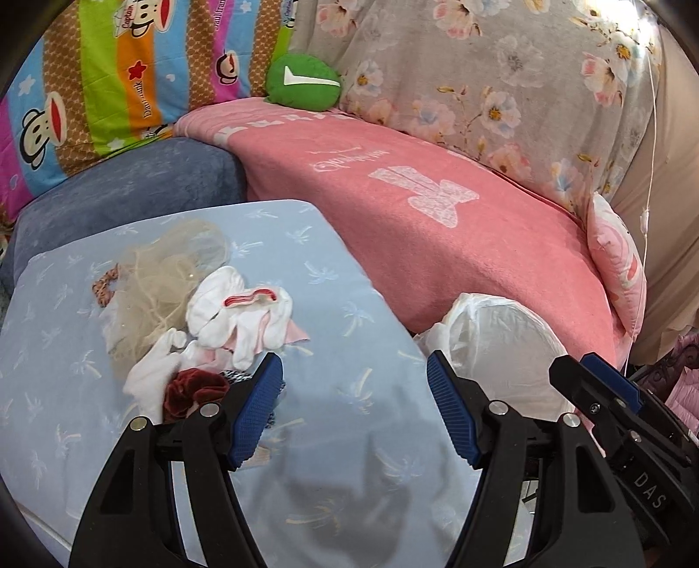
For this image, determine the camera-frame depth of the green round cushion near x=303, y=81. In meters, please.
0.913m
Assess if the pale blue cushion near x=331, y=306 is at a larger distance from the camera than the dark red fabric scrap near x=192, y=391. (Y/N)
Y
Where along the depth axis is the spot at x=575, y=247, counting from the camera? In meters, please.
0.584m
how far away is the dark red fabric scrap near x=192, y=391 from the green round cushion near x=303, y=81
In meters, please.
1.235m
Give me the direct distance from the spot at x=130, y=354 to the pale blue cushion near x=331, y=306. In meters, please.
0.236m
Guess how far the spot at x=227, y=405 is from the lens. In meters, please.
0.077m
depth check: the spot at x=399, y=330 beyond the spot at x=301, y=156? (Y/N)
N
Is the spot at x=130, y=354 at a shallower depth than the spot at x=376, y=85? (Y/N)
Y
